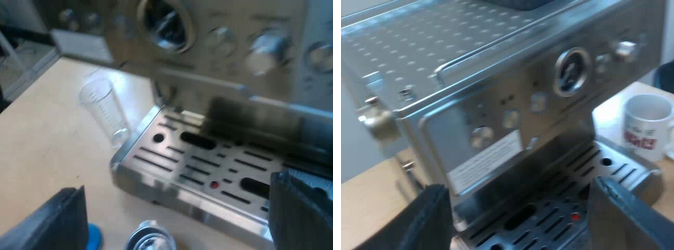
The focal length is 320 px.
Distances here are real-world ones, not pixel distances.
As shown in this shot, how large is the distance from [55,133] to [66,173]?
0.108m

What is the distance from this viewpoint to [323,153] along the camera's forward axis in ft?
1.248

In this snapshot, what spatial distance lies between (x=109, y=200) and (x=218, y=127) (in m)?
0.197

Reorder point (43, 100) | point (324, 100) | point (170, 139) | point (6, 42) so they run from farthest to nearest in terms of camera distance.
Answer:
1. point (6, 42)
2. point (43, 100)
3. point (170, 139)
4. point (324, 100)

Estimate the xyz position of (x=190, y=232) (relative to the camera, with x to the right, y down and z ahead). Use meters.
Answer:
(0.025, 0.134, 0.418)

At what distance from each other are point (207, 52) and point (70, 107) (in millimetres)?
493

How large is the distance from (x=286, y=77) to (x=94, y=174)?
1.299 ft

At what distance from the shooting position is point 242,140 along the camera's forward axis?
1.387 feet

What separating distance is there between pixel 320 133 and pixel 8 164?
52.3cm

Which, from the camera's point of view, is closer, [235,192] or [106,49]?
[106,49]

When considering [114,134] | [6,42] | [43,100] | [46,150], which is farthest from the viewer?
[6,42]

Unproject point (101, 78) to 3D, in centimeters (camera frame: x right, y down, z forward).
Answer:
(-15.1, -11.5, 69.4)

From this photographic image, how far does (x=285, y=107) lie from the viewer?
0.703 feet

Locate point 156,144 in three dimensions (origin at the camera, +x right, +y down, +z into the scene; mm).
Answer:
(-21, 20, 456)

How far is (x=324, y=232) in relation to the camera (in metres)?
0.079

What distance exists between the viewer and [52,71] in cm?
76.0

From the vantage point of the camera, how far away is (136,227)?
1.454 ft

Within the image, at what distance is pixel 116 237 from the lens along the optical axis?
1.448 ft

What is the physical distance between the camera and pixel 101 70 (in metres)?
0.713

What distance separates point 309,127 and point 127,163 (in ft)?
0.785

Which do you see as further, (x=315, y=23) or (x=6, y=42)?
(x=6, y=42)

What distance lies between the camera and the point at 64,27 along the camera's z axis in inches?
11.36

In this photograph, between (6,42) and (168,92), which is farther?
(6,42)
